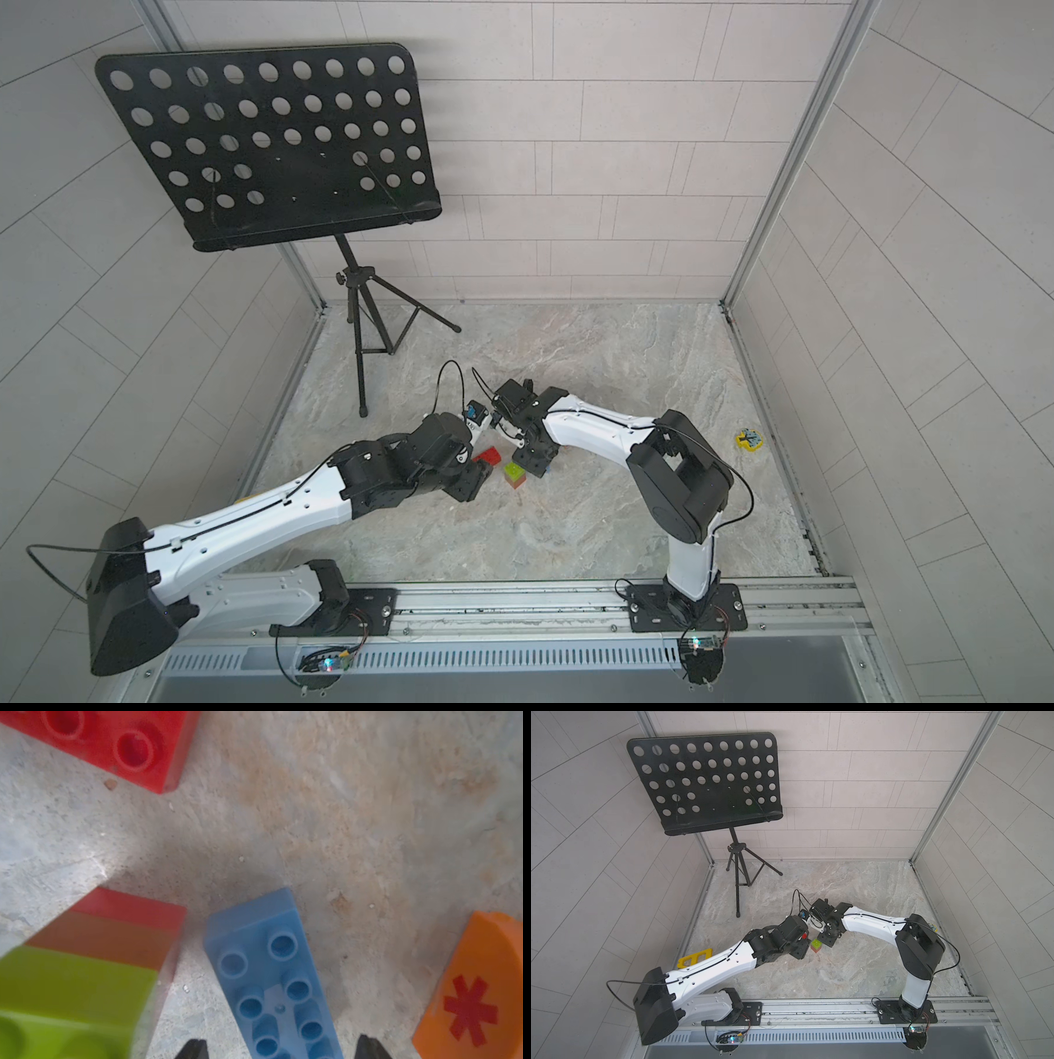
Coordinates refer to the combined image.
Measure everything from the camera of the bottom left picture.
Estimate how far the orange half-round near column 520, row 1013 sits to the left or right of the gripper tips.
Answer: 7.9 centimetres right.
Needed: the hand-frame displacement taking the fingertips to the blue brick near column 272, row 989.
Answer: 0.3 centimetres left, 1.1 centimetres up and 1.3 centimetres forward.
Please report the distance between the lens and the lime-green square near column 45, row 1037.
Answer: 5.8 centimetres.
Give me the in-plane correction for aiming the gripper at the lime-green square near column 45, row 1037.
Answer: 4.5 centimetres left and 3.7 centimetres up.
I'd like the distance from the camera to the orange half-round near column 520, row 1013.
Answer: 10.2 centimetres.
